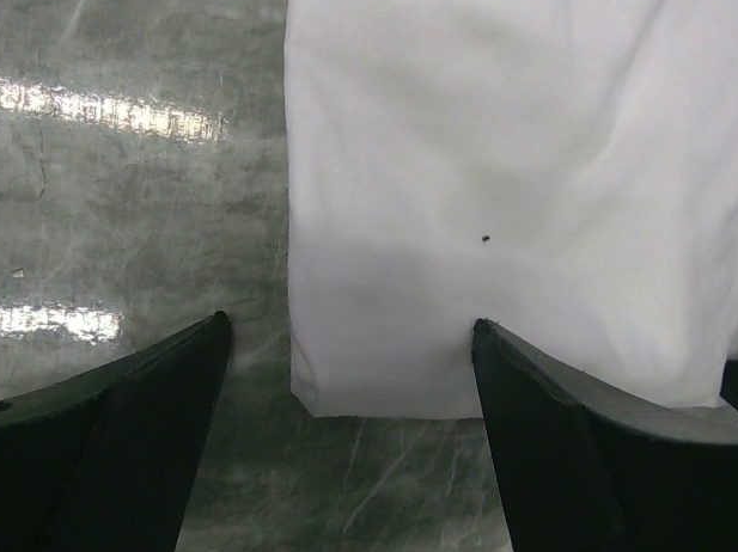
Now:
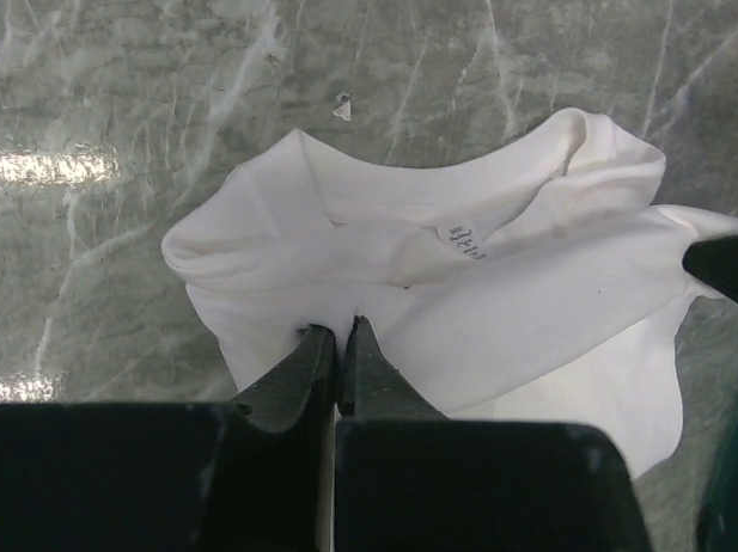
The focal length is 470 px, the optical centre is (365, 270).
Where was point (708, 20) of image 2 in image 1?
out of view
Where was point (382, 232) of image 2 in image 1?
out of view
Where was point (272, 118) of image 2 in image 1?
out of view
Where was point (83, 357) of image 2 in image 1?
out of view
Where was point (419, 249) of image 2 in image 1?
out of view
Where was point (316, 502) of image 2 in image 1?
on the gripper
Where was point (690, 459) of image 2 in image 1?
out of view
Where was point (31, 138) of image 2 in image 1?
out of view
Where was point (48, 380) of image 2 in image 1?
out of view
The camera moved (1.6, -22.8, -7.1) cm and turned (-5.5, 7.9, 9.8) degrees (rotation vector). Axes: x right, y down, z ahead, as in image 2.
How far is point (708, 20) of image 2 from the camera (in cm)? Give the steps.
In image 1: out of view, so can't triangulate
Depth by eye ≈ 29.5 cm
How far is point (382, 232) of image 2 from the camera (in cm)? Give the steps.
In image 1: out of view, so can't triangulate
Depth by eye ≈ 20.0 cm
